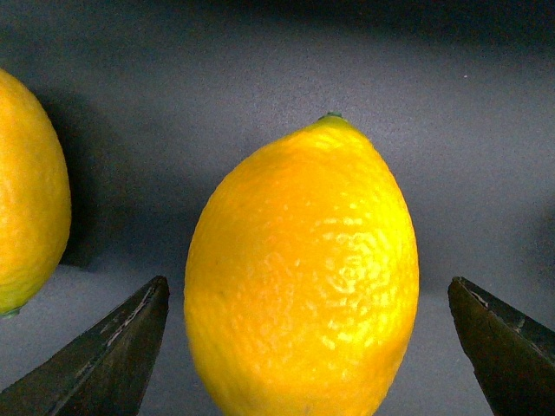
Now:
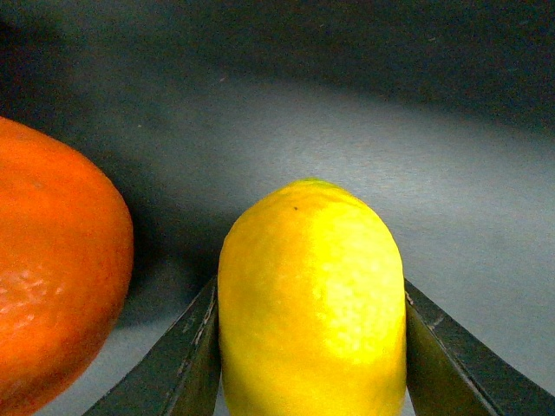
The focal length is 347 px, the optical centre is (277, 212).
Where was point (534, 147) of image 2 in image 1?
[272, 39]
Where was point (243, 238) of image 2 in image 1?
moved
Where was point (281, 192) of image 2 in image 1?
moved
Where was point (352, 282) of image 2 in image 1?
moved
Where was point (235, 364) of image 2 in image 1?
moved
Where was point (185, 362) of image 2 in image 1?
on the gripper
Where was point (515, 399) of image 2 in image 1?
on the gripper
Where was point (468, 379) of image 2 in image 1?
on the gripper
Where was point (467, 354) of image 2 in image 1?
on the gripper
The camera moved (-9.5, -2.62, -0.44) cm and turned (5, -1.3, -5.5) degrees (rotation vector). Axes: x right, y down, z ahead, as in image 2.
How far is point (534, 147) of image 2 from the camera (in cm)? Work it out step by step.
Match in image 1: (272, 39)
Lens distortion: small
With the camera's turn undone = (272, 39) rotated by (-5, 1.3, 5.5) degrees = (294, 76)
Disparity in x = 294 - 534 = -240 px
Pixels from centre = 294 - 277 = 17 px
Depth = (focal length * move right - pixels from centre * move ahead) / disparity = (347 * (-9.5) - 17 * (-0.44)) / (-240) = (-3296.5 - (-7.48)) / (-240) = -3289.02 / (-240) = 13.7 cm
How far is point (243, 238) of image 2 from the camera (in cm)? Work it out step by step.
Match in image 1: it moved, so can't triangulate
Depth by eye: about 8.0 cm
